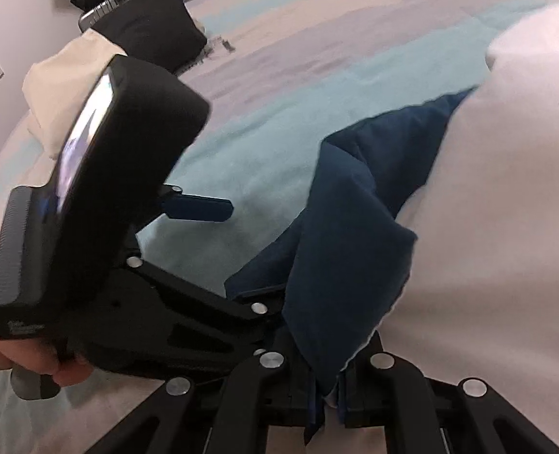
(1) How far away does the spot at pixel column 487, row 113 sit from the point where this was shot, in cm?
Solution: About 12.0 cm
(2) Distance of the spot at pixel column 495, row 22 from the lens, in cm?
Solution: About 30.7 cm
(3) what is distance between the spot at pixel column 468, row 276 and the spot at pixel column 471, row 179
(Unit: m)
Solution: About 0.046 m
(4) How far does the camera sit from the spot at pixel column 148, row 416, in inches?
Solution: About 2.3 in
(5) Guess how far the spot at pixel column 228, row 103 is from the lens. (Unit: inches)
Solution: About 11.6 in
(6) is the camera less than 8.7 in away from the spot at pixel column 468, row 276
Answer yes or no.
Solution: Yes
